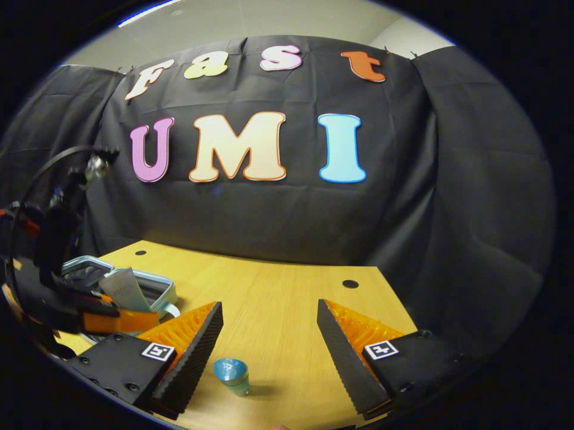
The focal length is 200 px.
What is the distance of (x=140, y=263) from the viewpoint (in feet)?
1.866

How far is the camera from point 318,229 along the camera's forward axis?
727 millimetres

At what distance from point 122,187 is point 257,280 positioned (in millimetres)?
845

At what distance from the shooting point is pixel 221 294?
0.496 m

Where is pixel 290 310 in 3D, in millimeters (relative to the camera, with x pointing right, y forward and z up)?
(15, 461, -291)

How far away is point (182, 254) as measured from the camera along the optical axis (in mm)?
711

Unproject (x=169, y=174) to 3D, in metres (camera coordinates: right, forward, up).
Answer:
(-0.493, 0.687, 0.202)

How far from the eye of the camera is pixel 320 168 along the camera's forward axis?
2.265 feet

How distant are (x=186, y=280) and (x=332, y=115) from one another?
0.873 m

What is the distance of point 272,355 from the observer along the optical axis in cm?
29.7

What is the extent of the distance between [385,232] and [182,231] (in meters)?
0.875

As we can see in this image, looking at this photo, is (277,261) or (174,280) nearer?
(174,280)

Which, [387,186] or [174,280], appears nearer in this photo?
[174,280]

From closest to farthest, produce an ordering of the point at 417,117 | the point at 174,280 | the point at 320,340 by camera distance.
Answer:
the point at 320,340 → the point at 174,280 → the point at 417,117

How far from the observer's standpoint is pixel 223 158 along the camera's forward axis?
2.256ft

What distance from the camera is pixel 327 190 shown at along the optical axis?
698 mm

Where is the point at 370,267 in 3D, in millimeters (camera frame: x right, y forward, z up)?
(357, 732, -249)

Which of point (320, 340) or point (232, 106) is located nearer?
point (320, 340)

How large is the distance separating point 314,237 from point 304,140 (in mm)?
424

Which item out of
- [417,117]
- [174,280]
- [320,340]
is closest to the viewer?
[320,340]

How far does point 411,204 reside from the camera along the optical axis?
70.7 centimetres

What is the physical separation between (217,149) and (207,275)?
537 millimetres

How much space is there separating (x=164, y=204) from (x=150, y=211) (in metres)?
0.094
